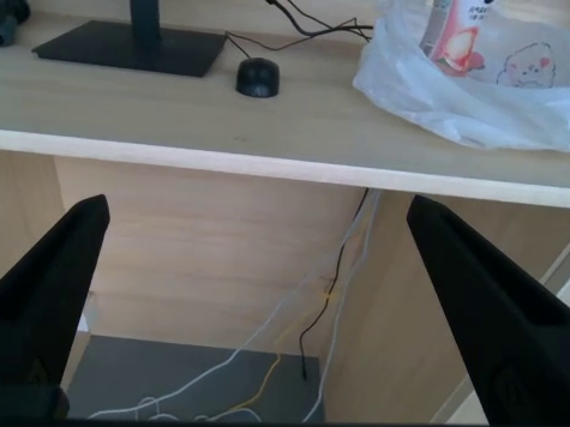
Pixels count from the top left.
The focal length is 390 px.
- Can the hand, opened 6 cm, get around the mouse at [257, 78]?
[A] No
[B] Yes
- B
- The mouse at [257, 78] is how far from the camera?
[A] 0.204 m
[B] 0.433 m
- B
